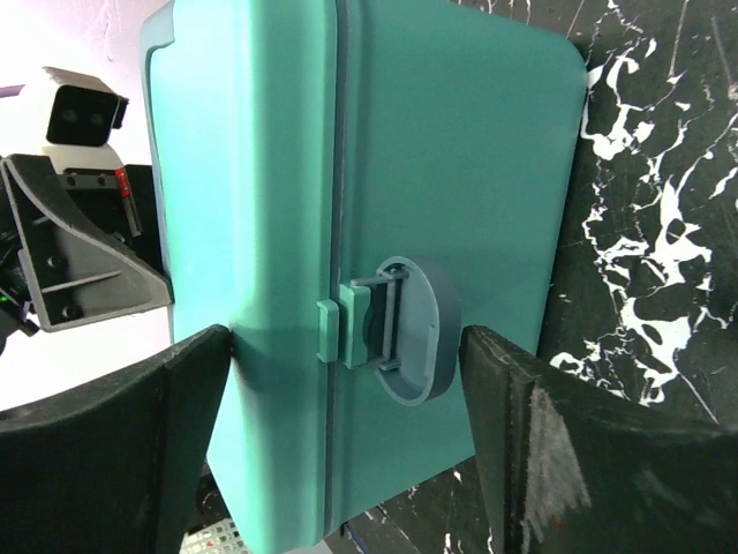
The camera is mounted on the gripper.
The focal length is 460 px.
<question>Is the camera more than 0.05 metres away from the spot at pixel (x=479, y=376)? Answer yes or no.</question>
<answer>yes</answer>
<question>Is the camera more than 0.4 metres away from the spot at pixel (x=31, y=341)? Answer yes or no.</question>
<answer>yes</answer>
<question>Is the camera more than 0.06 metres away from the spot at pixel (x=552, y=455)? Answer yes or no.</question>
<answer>yes</answer>
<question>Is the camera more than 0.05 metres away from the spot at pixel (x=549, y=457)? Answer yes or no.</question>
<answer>yes</answer>
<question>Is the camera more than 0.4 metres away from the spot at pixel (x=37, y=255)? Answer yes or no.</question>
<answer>no</answer>
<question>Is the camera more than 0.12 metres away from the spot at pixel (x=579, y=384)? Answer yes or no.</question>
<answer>no</answer>
